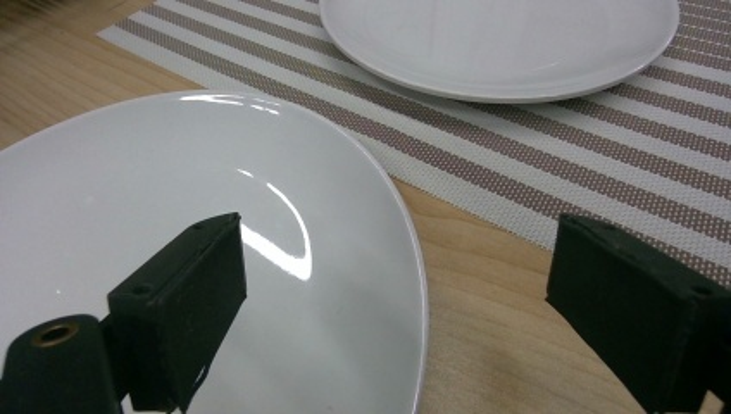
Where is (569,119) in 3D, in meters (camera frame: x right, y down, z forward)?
(0.101, -0.043, 0.183)

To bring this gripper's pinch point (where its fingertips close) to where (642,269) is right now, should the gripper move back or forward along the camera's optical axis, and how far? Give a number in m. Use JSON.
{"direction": "back", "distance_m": 0.045}

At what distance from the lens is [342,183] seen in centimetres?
14.8

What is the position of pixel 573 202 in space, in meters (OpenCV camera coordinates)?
(0.088, -0.002, 0.156)

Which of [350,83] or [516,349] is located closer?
[516,349]

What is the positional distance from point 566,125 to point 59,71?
30.1 centimetres

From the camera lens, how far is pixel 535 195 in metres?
0.160

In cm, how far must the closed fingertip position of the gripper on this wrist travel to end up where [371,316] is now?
3.1

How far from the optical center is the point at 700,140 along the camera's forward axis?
0.170 metres

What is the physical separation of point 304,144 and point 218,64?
0.366 ft

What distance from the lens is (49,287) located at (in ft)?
0.472

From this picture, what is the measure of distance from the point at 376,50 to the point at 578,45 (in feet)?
0.369

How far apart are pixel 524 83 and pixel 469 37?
2.30 inches

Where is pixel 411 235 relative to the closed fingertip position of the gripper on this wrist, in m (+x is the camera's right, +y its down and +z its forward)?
(0.007, 0.003, 0.012)

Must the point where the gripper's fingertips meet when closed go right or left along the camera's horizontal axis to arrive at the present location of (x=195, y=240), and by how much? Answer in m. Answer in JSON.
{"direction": "left", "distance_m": 0.043}

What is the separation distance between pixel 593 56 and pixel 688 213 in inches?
3.74

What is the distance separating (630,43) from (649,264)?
18.1 cm

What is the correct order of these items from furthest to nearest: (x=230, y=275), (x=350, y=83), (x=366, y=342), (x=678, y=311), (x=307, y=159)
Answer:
1. (x=350, y=83)
2. (x=307, y=159)
3. (x=366, y=342)
4. (x=230, y=275)
5. (x=678, y=311)

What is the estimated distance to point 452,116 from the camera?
7.47 inches

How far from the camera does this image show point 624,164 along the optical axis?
166 mm

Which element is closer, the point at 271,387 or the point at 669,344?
the point at 669,344

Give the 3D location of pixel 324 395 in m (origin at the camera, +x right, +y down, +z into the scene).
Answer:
(-0.012, 0.058, 0.114)

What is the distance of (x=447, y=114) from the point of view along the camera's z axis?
0.627ft

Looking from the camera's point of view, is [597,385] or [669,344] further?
[597,385]

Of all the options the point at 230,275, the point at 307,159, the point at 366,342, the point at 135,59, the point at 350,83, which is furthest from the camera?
the point at 135,59

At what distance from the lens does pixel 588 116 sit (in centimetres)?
18.4

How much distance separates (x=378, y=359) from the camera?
0.112 m
